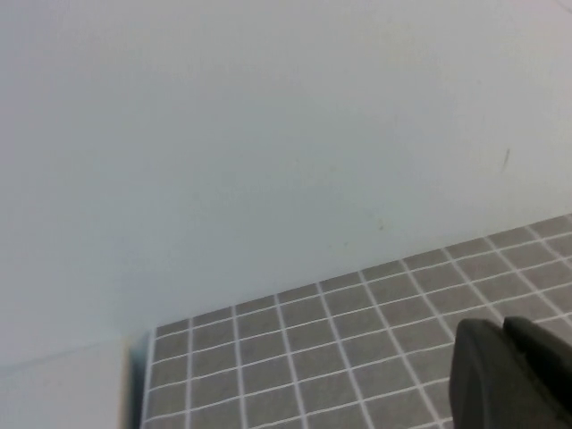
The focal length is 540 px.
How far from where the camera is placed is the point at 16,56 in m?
0.47

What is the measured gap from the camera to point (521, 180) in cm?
62.0

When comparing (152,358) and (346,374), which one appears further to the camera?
(152,358)

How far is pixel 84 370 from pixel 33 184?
210 millimetres

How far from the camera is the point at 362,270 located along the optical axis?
0.65 m

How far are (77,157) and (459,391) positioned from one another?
1.573ft

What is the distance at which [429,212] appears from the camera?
2.040ft

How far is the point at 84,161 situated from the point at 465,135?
1.281 ft

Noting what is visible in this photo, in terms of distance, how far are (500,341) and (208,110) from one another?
0.45 m

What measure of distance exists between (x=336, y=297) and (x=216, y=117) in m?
0.24

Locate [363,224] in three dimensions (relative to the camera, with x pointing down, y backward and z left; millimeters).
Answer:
(3, -615, -92)

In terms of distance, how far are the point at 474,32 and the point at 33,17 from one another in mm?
398

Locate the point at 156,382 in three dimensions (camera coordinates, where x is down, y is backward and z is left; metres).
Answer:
(0.161, -0.545, 0.126)

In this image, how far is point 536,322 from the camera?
0.50m

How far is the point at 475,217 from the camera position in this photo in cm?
63.7

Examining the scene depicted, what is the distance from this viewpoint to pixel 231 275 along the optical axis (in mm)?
617

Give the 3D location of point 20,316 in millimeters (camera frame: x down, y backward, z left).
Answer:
(103, -593, 286)

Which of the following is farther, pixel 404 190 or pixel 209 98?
pixel 404 190

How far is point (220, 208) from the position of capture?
572mm

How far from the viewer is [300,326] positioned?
1.884 feet
